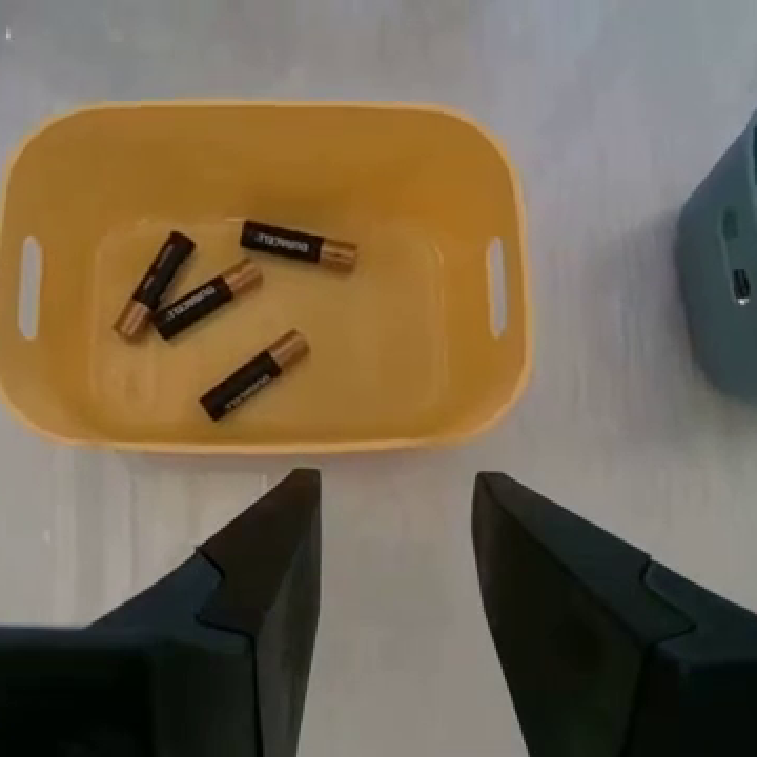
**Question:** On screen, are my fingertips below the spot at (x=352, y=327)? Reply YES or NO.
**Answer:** YES

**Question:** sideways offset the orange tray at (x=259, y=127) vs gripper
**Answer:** left by 2.8 cm

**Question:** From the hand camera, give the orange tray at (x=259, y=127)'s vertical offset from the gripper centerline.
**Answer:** up by 5.9 cm

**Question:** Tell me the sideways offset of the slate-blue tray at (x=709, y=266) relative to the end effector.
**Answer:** right by 12.9 cm

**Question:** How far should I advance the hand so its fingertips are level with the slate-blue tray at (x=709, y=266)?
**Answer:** approx. 14.2 cm

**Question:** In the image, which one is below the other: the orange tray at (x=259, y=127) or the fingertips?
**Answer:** the fingertips

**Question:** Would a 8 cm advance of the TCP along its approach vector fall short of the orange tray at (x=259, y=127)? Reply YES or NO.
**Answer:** YES

